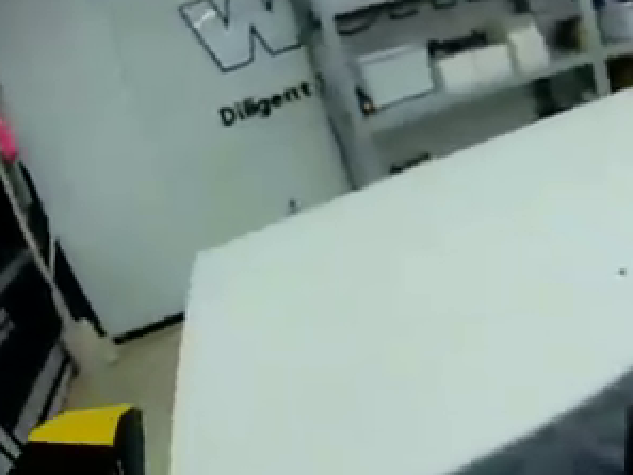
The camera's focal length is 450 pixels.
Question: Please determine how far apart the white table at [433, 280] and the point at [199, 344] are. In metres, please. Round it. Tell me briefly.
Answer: The distance is about 0.3 m.

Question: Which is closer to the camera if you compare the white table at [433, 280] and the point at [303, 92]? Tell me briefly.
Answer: The white table at [433, 280] is nearer the lens.

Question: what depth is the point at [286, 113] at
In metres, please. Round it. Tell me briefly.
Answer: 2.5 m or so.

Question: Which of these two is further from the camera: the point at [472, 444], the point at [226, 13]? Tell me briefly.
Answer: The point at [226, 13], by depth.

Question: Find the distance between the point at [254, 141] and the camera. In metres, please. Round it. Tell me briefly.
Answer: 2.5 m or so.

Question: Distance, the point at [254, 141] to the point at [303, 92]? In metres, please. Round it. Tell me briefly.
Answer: Straight line: 0.4 m.

